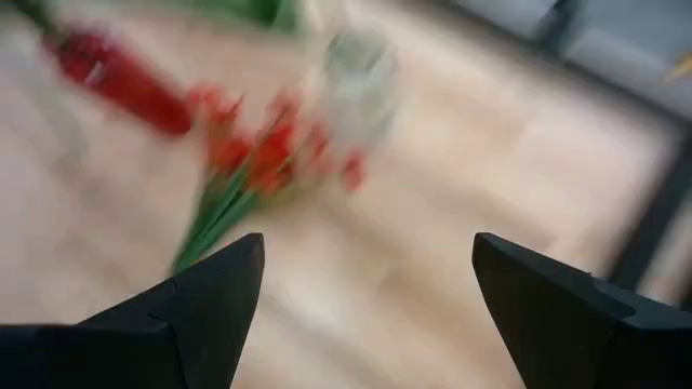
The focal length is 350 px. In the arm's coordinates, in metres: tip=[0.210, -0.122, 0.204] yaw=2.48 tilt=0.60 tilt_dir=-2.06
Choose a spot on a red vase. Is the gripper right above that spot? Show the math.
Red vase: pixel (114, 69)
Going straight down, the gripper lands at: (384, 266)
Offset right in the image ≈ -0.198 m
Offset up in the image ≈ 0.141 m
Image right, in the arm's axes = (cos(yaw), sin(yaw)) = (cos(2.48), sin(2.48)) = (-0.789, 0.614)
Image up, in the arm's axes = (-sin(yaw), cos(yaw)) = (-0.614, -0.789)
Move = offset right · image right + offset up · image up = -0.198 · (-0.789, 0.614) + 0.141 · (-0.614, -0.789) = (0.070, -0.233) m
New position = tip + move = (0.210, -0.122) + (0.070, -0.233) = (0.280, -0.355) m
Distance to move = √(0.070² + (-0.233)²) = 0.243 m
Lined up (within 0.02 m)? 0.243 ≥ 0.02, so no
